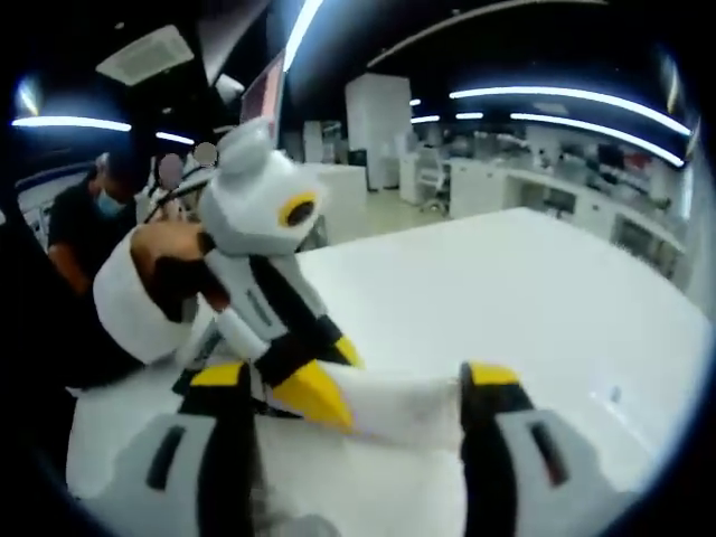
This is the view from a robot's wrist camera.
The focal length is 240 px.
> Estimate the distance from the camera to the spot at pixel (397, 367). In m, please. Number only.
0.195
> Give me the depth of the spot at pixel (197, 326). In m, please. Number only.
0.256
> I'm checking: the spot at pixel (557, 274) further than 0.1 m from the camera?
yes
> Check which of the spot at pixel (391, 463) and the spot at pixel (537, 145) is farther from the camera.
spot at pixel (537, 145)
> Is the gap between the camera and the spot at pixel (340, 349) smaller than 0.1 m?
no
